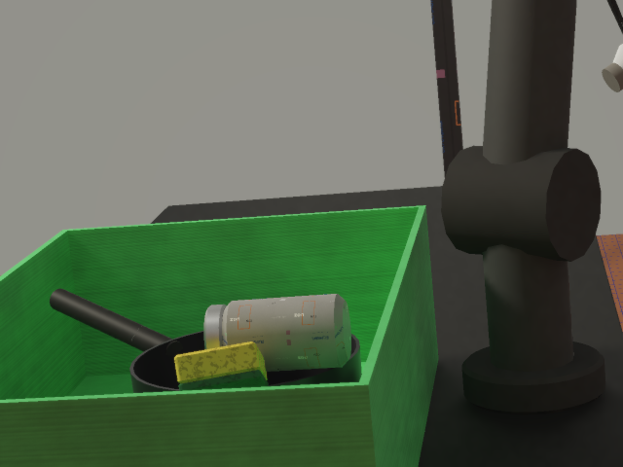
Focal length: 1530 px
**Question:** Estimate the camera's range to the sponge near (222, 368). Measure in metres. A rough figure will do. Return JSON.
**Answer:** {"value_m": 1.1}

**Question:** What's the range from the camera to the jar near (285, 330) in metres? A rough figure will do. Return JSON.
**Answer:** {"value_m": 1.2}

**Question:** Which is the more faraway one, the point at (31, 372) or the point at (251, 432)? Return JSON.
**Answer:** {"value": "point at (31, 372)"}

**Question:** depth from camera for the point at (341, 235)
Measure in metres. A rough figure will do. Return JSON.
**Answer:** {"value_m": 1.6}

**Question:** How long would a straight line from the sponge near (222, 368) to the jar near (285, 330) be in metres? A rough figure will do. Return JSON.
**Answer:** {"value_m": 0.1}

**Question:** What's the spatial distance between the point at (341, 235) and the point at (180, 364) in metres? A rough figure will do. Return JSON.
**Answer:** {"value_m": 0.5}

